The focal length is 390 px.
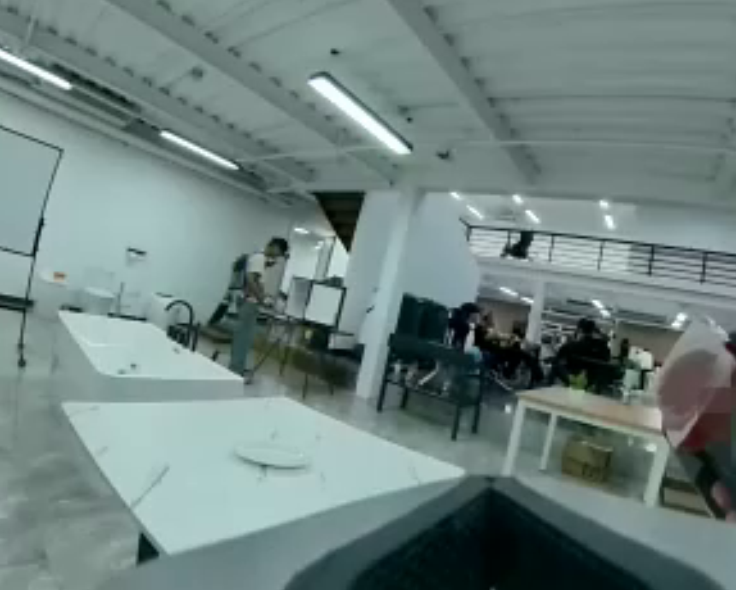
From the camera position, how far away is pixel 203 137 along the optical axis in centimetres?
508.0

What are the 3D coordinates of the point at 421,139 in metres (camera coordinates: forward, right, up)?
(4.020, 0.530, 1.692)

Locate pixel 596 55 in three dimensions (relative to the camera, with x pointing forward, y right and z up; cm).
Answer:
(190.1, 135.3, 155.4)

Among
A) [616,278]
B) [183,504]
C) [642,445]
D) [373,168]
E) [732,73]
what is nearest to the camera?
[183,504]

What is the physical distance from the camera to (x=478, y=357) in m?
3.667

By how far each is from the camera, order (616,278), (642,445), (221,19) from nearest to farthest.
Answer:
1. (221,19)
2. (642,445)
3. (616,278)

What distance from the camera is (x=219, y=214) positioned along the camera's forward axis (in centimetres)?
604.6

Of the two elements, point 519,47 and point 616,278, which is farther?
point 616,278

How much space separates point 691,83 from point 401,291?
3806 millimetres

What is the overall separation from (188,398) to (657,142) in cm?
379.3

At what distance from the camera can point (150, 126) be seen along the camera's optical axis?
5.032m

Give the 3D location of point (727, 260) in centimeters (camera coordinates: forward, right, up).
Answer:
(460.0, 586.0, 56.9)

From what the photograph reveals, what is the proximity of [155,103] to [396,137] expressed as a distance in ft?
10.358

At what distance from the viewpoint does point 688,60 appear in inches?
61.41

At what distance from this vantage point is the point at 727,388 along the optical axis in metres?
0.141

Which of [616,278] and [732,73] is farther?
[616,278]

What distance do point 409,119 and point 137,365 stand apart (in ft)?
10.330

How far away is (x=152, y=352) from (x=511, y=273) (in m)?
5.066

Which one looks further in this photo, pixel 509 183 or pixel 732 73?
pixel 509 183

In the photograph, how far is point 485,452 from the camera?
333.5 centimetres

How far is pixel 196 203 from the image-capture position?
19.079ft

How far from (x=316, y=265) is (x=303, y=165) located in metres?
1.564

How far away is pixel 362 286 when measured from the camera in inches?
212.90
